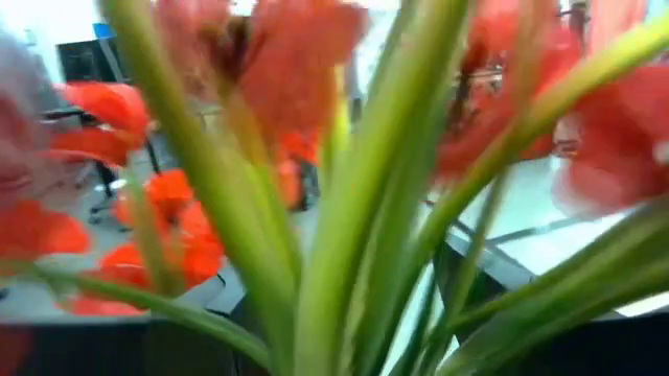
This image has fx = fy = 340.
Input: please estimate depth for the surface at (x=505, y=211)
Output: The distance from the camera to the surface at (x=505, y=211) is 2.32 m.
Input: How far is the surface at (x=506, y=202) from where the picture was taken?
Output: The picture puts the surface at (x=506, y=202) at a depth of 2.45 m.
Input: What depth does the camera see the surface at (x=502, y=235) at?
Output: In camera coordinates, the surface at (x=502, y=235) has a depth of 2.06 m.
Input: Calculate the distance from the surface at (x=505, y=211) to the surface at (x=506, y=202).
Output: The surface at (x=505, y=211) and the surface at (x=506, y=202) sit about 0.16 m from each other.
